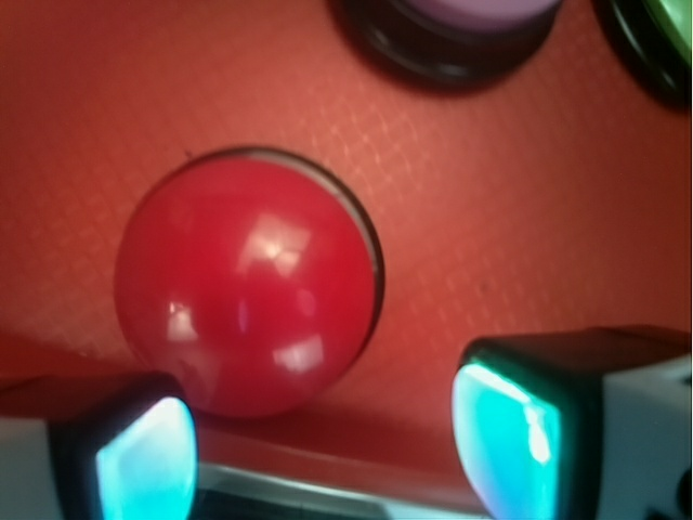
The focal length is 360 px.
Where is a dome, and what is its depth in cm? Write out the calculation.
Pixel: (246, 308)
Endpoints: (149, 192), (347, 367)
Apparent size = sqrt((347 - 149)^2 + (367 - 192)^2) = 264 px
Real size ≈ 7.2 cm
Depth = focal length * real size / apparent size = 360 * 7.2 / 264 = 9.8 cm
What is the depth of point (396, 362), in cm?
13.1
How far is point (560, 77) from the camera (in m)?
0.133
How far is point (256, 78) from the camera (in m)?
0.124
